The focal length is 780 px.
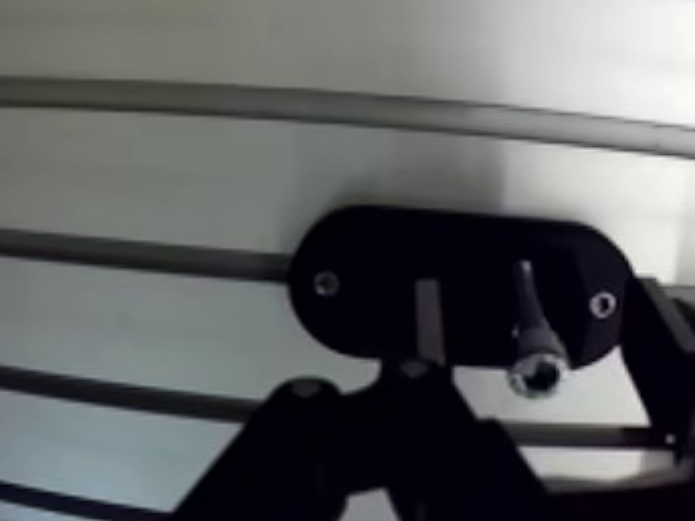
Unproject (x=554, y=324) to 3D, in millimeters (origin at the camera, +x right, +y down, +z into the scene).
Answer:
(59, 18, 216)

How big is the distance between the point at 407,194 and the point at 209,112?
0.07 metres

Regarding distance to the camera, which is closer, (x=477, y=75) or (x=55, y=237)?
(x=477, y=75)

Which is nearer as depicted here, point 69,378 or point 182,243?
point 182,243

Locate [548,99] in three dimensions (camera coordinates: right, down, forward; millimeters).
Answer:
(58, -47, 217)

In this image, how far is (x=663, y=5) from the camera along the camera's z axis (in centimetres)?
20.6

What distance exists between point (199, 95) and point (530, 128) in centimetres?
10.0

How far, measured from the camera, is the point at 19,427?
260 millimetres

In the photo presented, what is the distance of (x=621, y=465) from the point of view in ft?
0.81

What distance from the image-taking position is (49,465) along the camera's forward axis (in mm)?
263

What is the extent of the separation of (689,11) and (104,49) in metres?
0.18

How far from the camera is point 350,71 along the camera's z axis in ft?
0.72

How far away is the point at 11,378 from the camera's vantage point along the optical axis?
0.26m

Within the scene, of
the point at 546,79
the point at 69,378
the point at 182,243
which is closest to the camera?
the point at 546,79

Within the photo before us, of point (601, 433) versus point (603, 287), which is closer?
point (603, 287)

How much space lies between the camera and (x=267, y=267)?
0.24 meters

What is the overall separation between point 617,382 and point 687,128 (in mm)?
85

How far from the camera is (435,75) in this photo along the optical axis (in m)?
0.22

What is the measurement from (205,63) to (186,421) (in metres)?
0.12

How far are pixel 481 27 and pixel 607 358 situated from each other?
0.362 ft

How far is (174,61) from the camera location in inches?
8.74

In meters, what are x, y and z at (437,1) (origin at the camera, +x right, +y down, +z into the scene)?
(0.025, -0.074, 0.212)

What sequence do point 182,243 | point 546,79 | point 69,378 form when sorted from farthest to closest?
point 69,378
point 182,243
point 546,79
